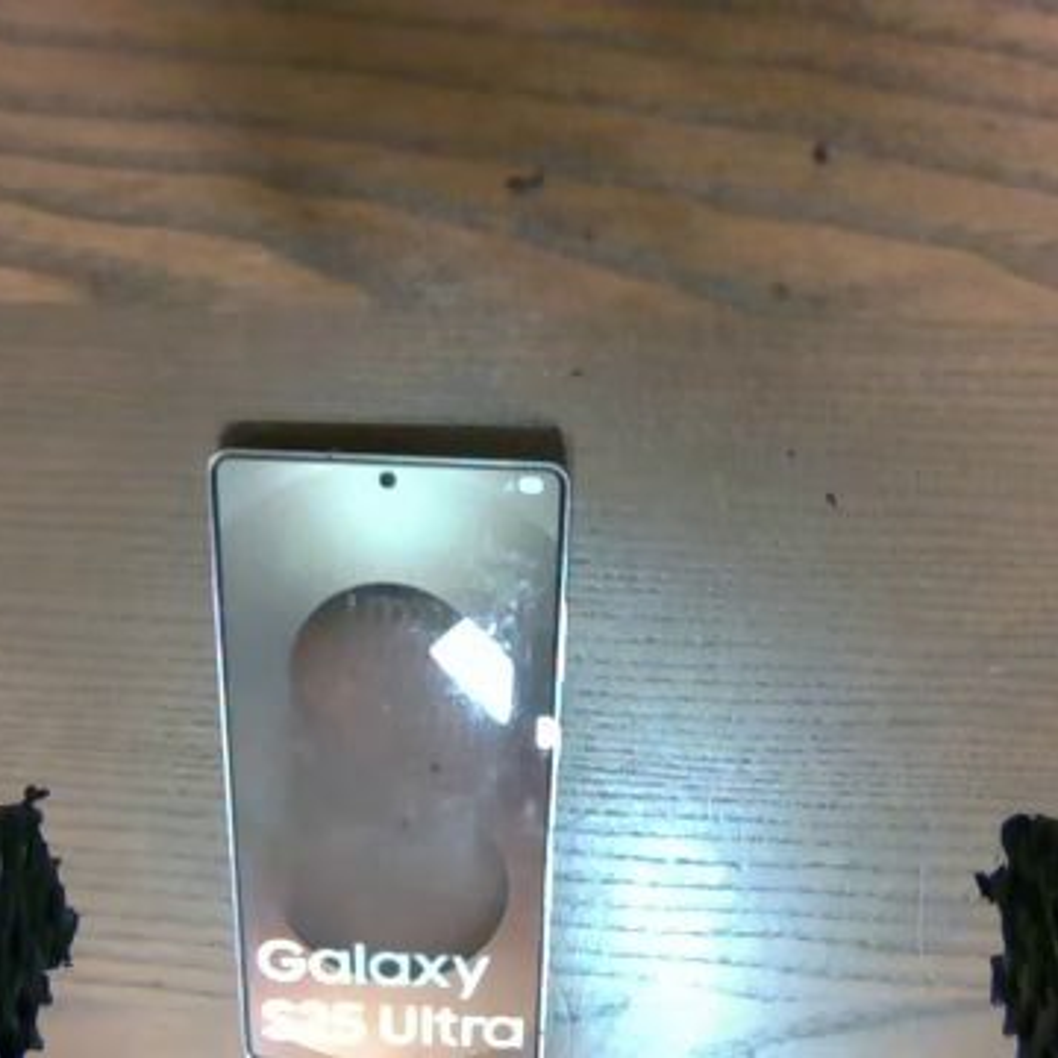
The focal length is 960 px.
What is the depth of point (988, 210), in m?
0.20
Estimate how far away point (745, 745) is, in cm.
23.4
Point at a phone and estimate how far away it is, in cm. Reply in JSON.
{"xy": [389, 553], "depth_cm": 20.8}
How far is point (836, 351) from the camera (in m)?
0.21
